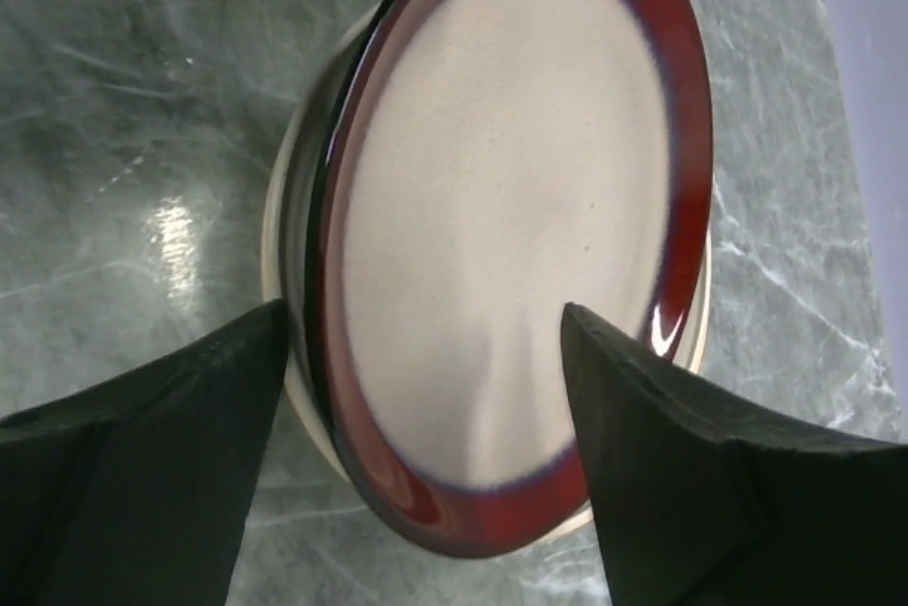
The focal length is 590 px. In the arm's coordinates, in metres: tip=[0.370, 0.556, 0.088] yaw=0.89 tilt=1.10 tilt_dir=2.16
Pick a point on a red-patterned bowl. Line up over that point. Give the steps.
Red-patterned bowl: pixel (521, 203)
Where the gripper would land: (334, 321)
Offset right in the image ≈ 0.044 m
Offset up in the image ≈ 0.037 m
Image right, in the arm's axes = (cos(yaw), sin(yaw)) = (cos(0.89), sin(0.89)) = (0.629, 0.777)
Image up, in the arm's axes = (-sin(yaw), cos(yaw)) = (-0.777, 0.629)
Move = offset right × image right + offset up × image up = 0.044 × (0.629, 0.777) + 0.037 × (-0.777, 0.629) = (-0.001, 0.057) m
Target = tip + move = (0.370, 0.556) + (-0.001, 0.057) = (0.369, 0.613) m
Length of the move = √((-0.001)² + 0.057²) = 0.057 m
Lined up before moving (within 0.02 m)? 0.057 ≥ 0.02, so no
